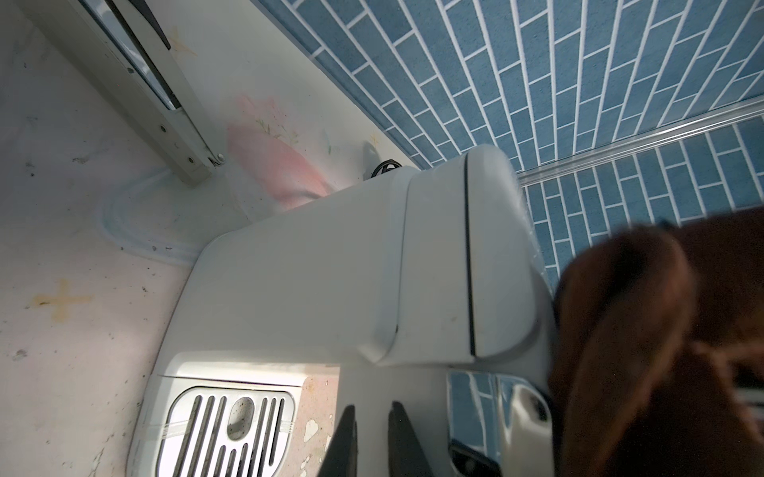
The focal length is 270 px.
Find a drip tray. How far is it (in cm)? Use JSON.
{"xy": [227, 433], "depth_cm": 20.6}
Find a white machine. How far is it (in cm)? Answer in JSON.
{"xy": [388, 284], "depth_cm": 10.8}
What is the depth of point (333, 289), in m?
0.121
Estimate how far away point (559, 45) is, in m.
0.422
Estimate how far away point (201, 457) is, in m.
0.189
